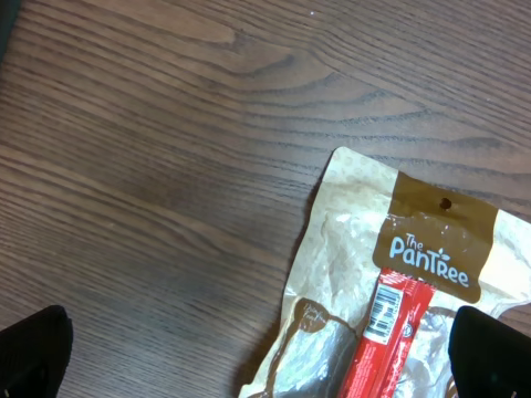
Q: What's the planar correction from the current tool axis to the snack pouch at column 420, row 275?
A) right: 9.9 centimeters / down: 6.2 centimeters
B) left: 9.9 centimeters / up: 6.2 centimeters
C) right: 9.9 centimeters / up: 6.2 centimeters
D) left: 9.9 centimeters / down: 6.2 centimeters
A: A) right: 9.9 centimeters / down: 6.2 centimeters
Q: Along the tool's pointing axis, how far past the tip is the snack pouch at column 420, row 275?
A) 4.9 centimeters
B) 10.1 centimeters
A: B) 10.1 centimeters
